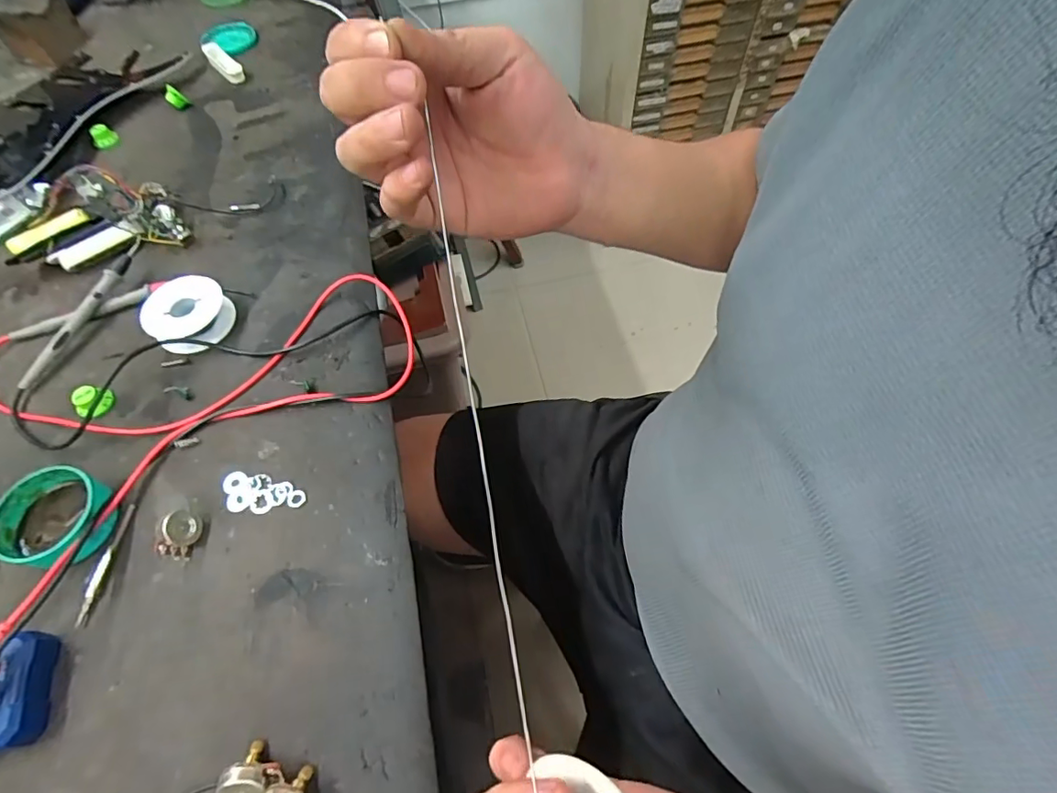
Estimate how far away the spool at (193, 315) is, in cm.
41.8
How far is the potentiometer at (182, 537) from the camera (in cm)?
33.3
